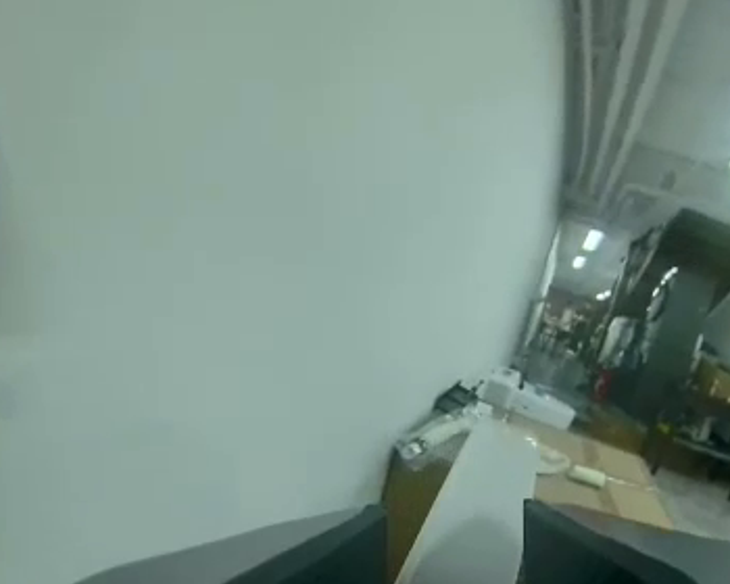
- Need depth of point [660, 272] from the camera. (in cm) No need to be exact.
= 269
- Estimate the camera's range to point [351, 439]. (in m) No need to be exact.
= 0.56
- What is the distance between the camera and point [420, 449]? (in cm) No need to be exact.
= 66
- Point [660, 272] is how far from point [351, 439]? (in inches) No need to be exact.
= 160
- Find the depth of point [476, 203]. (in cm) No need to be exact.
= 81
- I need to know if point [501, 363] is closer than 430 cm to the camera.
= yes
